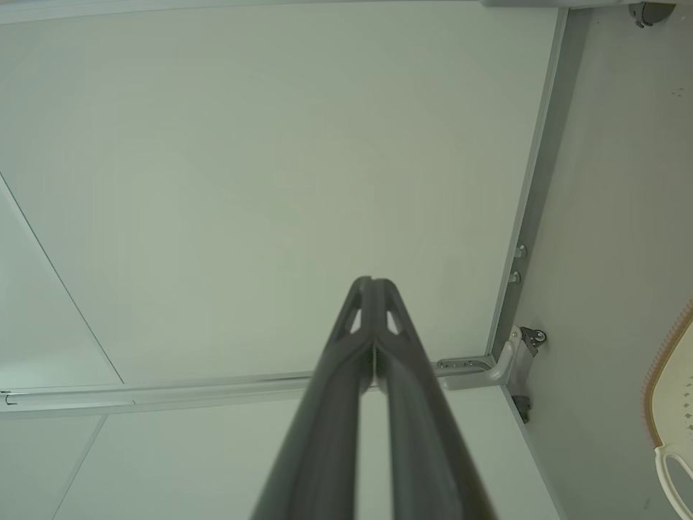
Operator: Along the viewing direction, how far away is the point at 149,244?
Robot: around 87.7 cm
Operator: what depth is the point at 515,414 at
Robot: around 92.2 cm
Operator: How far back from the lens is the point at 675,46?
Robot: around 47.9 cm
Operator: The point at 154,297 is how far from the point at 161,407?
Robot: around 35.5 cm
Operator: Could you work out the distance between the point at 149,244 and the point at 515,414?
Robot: around 103.9 cm
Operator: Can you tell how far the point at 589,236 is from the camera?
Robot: around 71.0 cm
